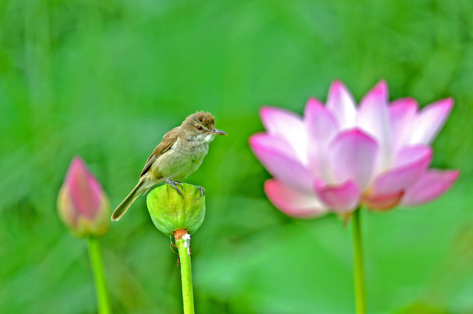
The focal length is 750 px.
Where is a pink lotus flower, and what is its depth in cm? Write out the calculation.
Pixel: (351, 153)
Edges: (259, 160), (431, 147)
Apparent size = √((431 − 259)² + (160 − 147)²) = 172 px
Real size ≈ 19.0 cm
Depth = focal length × real size ÷ apparent size = 750 × 19.0 ÷ 172 = 82.8 cm
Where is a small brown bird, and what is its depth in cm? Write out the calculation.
Pixel: (175, 156)
Edges: (112, 219), (213, 117)
Apparent size = √((213 − 112)² + (219 − 117)²) = 144 px
Real size ≈ 19.5 cm
Depth = focal length × real size ÷ apparent size = 750 × 19.5 ÷ 144 = 101.6 cm
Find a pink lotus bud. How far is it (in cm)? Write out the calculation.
Pixel: (83, 202)
Edges: (72, 159), (92, 235)
Apparent size = √((92 − 72)² + (235 − 159)²) = 79 px
Real size ≈ 9.8 cm
Depth = focal length × real size ÷ apparent size = 750 × 9.8 ÷ 79 = 93.0 cm
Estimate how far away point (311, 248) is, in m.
1.43
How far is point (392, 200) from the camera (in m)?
0.82
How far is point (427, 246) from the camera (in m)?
1.31
